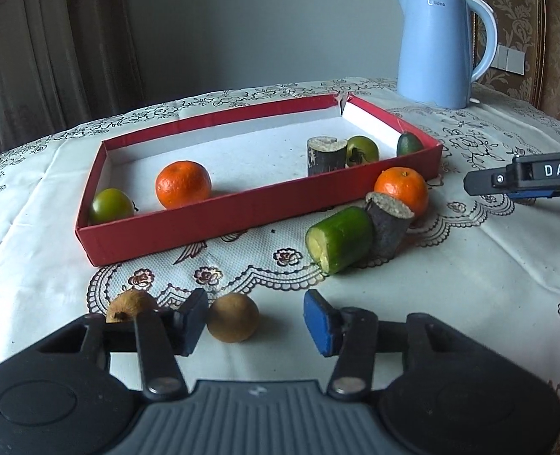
- pixel 86,321 distance from lens: 8 centimeters
- range to pixel 402,227: 18 centimeters
- estimated depth of pixel 224,263: 20 centimeters
- pixel 25,86 vs pixel 94,268 closest: pixel 94,268
